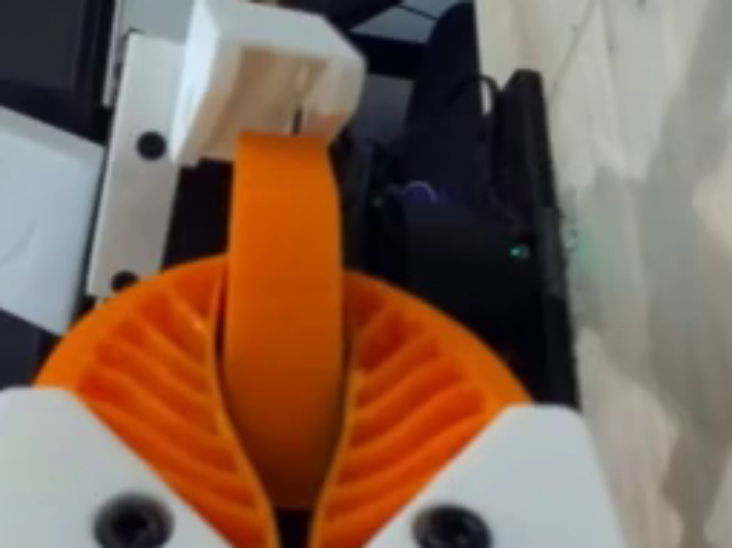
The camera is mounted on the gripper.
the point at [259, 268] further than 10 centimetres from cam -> yes
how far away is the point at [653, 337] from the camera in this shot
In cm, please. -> Estimated at 38 centimetres.
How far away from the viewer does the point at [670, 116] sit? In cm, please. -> I'd say 38 centimetres.
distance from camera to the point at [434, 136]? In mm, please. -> About 1687 millimetres from the camera.
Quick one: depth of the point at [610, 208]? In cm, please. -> It's about 42 centimetres away.
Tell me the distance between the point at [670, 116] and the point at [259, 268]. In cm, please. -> Best guess: 27 centimetres.
